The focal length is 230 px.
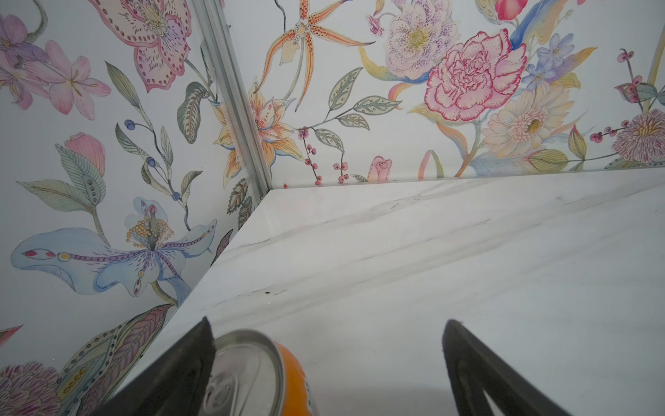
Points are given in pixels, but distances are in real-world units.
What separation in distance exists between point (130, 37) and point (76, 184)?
7.34 inches

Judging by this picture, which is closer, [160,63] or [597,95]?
[160,63]

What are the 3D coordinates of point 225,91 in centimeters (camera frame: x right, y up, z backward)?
(-20.5, 20.3, -45.8)

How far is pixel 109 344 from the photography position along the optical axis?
0.27 metres

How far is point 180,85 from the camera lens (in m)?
0.37

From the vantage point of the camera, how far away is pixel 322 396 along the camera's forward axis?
18.9 cm

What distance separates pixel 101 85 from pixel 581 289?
548mm

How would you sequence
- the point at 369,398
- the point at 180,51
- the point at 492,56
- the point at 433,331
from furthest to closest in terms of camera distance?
the point at 492,56 > the point at 180,51 > the point at 433,331 > the point at 369,398

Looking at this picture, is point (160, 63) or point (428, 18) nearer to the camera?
point (160, 63)

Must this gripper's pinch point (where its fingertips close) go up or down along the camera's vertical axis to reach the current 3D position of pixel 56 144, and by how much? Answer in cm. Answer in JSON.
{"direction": "up", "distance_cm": 10.4}

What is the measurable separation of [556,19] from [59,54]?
647 millimetres

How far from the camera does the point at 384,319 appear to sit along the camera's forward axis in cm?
23.5

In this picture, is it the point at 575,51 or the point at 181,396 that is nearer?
the point at 181,396

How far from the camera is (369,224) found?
0.37m

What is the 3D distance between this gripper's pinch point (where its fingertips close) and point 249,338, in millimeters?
43

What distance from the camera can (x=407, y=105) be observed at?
44.9cm

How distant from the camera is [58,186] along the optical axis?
0.753 ft

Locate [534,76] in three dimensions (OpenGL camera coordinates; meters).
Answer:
(0.350, 0.200, -0.396)

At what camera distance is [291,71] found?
45.5cm

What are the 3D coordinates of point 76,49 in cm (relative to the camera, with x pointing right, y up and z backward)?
(-26.5, 14.9, -24.3)

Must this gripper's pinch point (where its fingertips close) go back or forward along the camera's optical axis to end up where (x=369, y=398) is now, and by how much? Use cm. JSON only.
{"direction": "forward", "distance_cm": 8.9}

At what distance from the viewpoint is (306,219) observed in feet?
1.33

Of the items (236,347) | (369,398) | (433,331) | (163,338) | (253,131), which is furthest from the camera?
(253,131)

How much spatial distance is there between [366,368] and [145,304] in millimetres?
295

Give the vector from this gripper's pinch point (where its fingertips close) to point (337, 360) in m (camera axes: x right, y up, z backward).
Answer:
(0.008, -0.082, -0.116)

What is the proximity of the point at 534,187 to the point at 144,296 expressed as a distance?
1.971 ft

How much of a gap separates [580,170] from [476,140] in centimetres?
19.8
